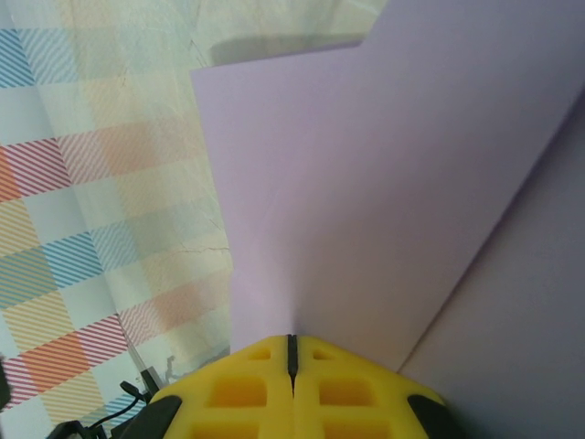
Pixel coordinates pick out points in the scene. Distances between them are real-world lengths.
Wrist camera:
1. I'd like to know the distance between pixel (90, 183) and pixel (209, 325). Tell me briefly.
It comes to 27.7 cm.
2. Tell me the distance between the camera and pixel (432, 369). Tell me briefly.
Somewhere near 6.1 cm.
3. Which one's nearer, pixel (209, 325) or pixel (242, 297)? Tell me briefly.
Pixel (242, 297) is nearer.
4. Need depth of pixel (165, 369) from the camera. Tell me briefly.
35.5 cm from the camera.
5. Tell me how far into the scene pixel (90, 183) sits, measured from the camera. Tell me briefly.
I'd say 37.1 cm.
6. How far apart, point to point, are pixel (242, 297) and pixel (432, 369)? Tell me briefly.
Roughly 6.3 cm in a straight line.
